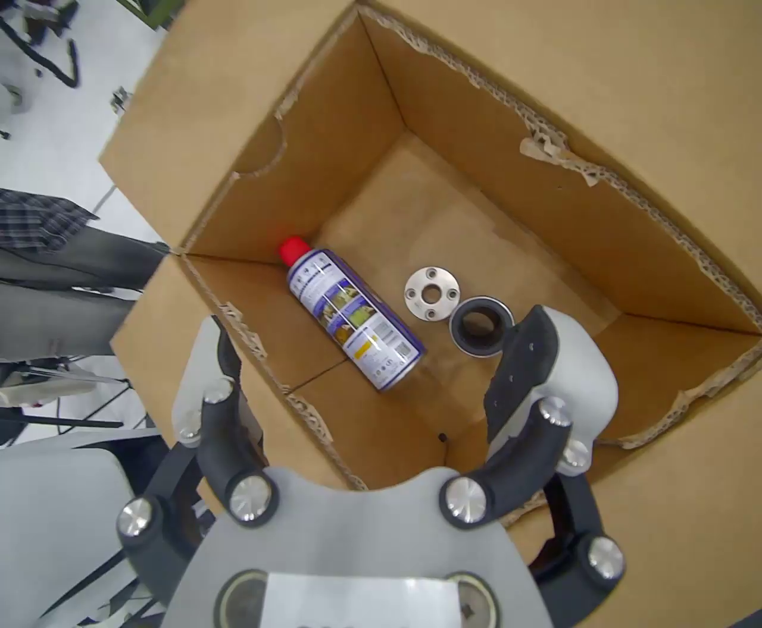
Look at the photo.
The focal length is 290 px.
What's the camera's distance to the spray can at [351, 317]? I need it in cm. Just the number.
28.2
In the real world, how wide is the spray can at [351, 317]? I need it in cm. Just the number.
6.0
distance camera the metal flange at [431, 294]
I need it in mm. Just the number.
303
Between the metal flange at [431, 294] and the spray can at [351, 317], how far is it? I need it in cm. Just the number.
9.0
